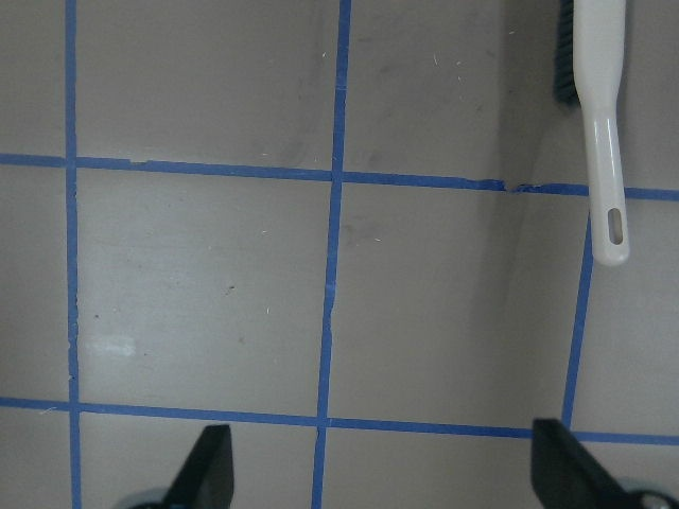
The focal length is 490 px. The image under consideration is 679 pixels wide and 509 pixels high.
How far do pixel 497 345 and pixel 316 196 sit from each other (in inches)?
8.74

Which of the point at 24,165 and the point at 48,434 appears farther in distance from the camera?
the point at 48,434

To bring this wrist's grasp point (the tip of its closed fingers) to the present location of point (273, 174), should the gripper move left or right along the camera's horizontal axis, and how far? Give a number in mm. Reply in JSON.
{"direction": "left", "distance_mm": 74}

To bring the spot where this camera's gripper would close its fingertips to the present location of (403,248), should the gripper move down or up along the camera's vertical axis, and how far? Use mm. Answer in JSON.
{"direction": "up", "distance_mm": 65}

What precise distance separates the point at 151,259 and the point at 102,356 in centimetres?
11.0

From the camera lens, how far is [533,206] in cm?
45.0

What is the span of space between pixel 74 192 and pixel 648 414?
587mm

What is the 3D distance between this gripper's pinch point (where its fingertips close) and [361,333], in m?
0.310

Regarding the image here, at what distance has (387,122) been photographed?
440 millimetres

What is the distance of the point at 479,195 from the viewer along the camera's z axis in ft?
1.475

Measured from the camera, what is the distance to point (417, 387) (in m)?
0.478

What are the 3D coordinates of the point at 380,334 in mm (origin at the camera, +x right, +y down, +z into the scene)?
(38, 75, 470)

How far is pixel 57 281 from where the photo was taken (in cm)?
46.5

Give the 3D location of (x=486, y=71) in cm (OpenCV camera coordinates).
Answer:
(12.8, -16.3, 43.3)

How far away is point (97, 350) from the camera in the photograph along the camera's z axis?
1.559ft

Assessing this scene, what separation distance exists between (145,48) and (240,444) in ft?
1.253

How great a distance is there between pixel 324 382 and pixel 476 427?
0.157 meters

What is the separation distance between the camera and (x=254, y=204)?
0.452 meters

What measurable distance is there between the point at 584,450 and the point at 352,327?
348 millimetres

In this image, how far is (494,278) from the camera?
0.461 metres

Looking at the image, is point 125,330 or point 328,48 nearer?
point 328,48

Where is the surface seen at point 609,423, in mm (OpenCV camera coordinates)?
(264, 164, 482)

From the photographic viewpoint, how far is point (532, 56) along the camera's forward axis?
1.413ft

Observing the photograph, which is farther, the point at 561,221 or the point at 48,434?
the point at 48,434

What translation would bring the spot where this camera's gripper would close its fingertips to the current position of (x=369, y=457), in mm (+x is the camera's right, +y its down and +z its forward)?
(17, 143, 329)
